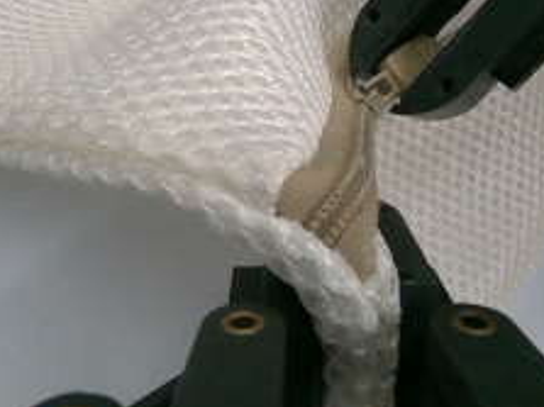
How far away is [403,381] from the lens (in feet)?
0.231

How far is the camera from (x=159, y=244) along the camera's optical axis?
126mm

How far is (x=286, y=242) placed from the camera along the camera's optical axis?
0.063 meters

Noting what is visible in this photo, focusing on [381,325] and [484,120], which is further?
[484,120]

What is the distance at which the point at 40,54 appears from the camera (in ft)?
0.388

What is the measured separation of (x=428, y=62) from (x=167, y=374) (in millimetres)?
82

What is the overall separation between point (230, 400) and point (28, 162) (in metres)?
0.047

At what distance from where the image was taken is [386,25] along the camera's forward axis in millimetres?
98

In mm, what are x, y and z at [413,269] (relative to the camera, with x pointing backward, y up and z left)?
(-73, -9, -19)

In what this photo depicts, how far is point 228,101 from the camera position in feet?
0.244

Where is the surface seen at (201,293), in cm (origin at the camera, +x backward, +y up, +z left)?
(-12.3, -2.1, 1.6)

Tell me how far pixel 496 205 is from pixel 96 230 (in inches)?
4.07

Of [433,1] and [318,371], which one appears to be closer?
[318,371]

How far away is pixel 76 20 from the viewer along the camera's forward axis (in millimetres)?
137

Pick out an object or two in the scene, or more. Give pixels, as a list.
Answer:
- mesh (125, 64)

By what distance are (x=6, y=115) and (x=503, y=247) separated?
12.3 centimetres

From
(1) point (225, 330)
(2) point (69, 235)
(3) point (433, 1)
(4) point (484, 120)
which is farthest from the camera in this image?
(4) point (484, 120)

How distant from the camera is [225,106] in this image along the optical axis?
74mm
